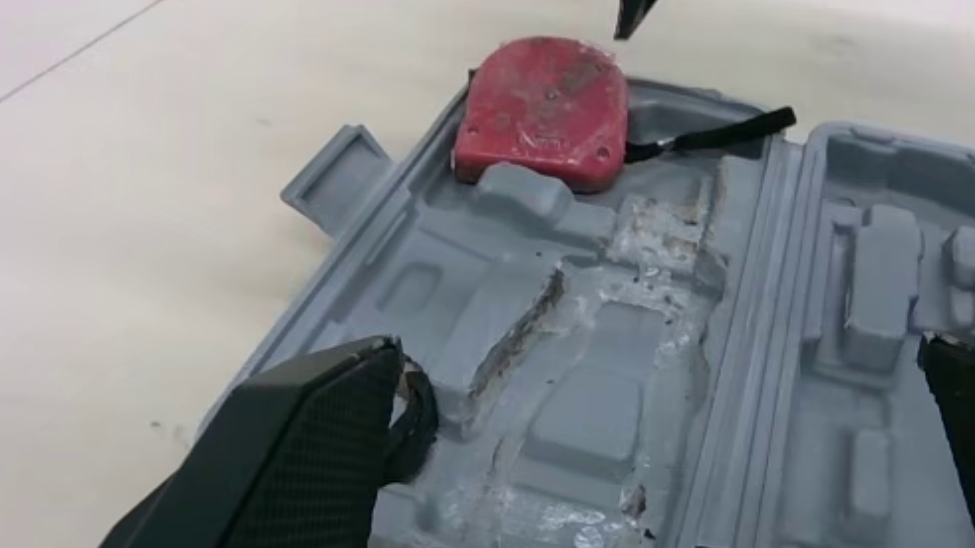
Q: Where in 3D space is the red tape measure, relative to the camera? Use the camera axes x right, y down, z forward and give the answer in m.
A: (-0.019, -0.064, 0.279)
